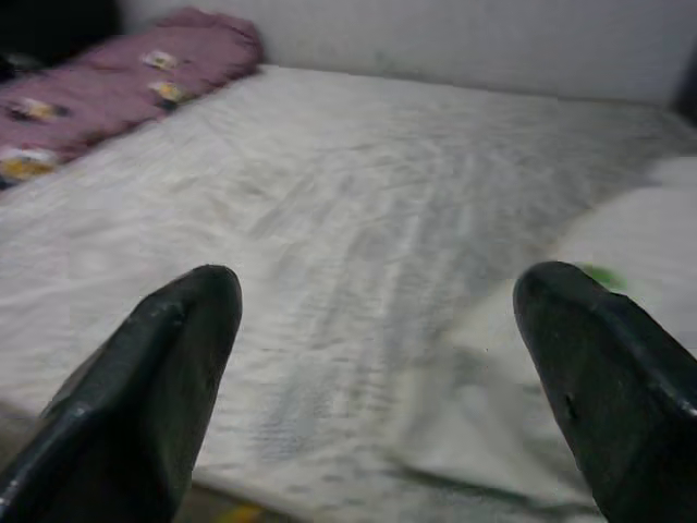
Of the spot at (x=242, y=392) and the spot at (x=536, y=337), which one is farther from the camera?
spot at (x=242, y=392)
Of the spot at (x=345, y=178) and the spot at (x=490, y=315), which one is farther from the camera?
spot at (x=345, y=178)
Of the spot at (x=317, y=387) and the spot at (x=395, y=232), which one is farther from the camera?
spot at (x=395, y=232)
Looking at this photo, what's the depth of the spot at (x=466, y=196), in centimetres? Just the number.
73.5
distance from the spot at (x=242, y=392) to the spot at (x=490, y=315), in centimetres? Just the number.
22.1
